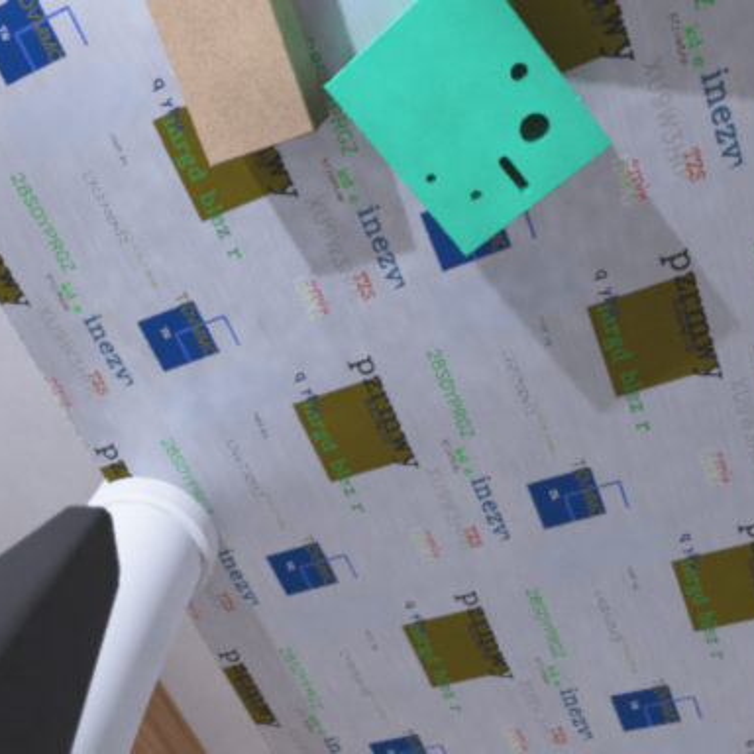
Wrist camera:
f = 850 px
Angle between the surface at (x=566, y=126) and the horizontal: 0 deg
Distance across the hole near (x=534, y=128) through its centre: 0.5 inches
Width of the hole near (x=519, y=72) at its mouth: 0.3 inches
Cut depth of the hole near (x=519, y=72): 0.5 inches
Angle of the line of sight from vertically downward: 26 deg
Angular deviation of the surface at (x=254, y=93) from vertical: 90 deg
